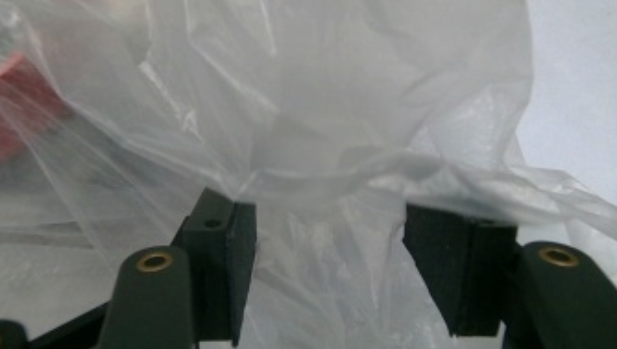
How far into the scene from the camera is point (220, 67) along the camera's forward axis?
0.161 meters

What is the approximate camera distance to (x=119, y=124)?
13.7 cm

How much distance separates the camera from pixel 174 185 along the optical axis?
0.409 feet

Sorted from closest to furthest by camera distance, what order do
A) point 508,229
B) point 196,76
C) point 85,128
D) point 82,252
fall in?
point 508,229 < point 82,252 < point 85,128 < point 196,76

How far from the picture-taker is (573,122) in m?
0.155

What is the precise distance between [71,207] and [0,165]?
0.029 meters

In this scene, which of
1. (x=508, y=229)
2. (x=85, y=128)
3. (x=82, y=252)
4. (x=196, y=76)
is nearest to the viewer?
(x=508, y=229)

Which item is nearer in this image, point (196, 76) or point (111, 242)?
point (111, 242)

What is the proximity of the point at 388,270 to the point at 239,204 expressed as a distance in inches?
1.90

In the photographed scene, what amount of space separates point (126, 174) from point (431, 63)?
0.126 metres

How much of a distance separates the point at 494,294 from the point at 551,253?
12mm

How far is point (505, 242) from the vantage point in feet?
0.236

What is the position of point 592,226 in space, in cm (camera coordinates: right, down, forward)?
(8.5, 1.5, 12.2)

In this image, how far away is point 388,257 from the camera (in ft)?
0.367

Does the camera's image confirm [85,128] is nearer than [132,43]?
Yes

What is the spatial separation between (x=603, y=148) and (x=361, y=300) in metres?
0.114

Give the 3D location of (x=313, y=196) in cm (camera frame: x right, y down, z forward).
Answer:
(0.1, 0.7, 12.8)

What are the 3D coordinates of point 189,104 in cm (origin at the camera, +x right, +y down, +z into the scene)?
(-4.5, -2.7, 15.1)

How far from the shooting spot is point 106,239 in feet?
0.368

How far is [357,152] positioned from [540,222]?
5.9 centimetres

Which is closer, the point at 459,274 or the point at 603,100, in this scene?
the point at 459,274

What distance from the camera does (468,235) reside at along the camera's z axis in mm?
73

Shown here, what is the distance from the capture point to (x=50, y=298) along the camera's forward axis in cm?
10.1
